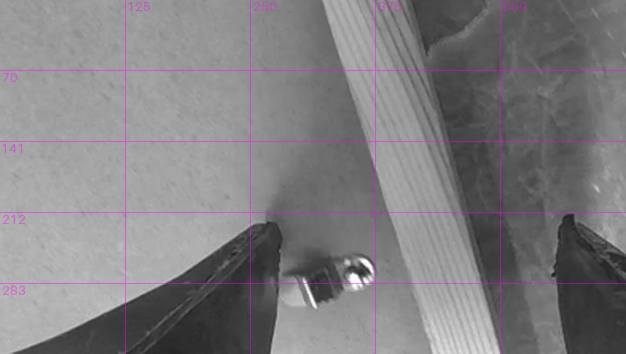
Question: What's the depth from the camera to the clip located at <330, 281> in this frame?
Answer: Approx. 6.3 inches.

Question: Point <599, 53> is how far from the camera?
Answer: Approx. 5.6 inches.

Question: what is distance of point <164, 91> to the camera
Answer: Approx. 6.0 inches.

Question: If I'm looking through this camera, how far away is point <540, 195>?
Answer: Approx. 6.0 inches.

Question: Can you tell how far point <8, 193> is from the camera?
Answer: Approx. 6.6 inches.

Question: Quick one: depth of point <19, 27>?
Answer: Approx. 6.1 inches.

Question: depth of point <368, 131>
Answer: Approx. 5.9 inches.

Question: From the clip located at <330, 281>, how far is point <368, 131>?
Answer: Approx. 1.4 inches.

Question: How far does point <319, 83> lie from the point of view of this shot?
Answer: Approx. 5.8 inches.

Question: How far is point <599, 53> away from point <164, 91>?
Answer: Approx. 3.7 inches.

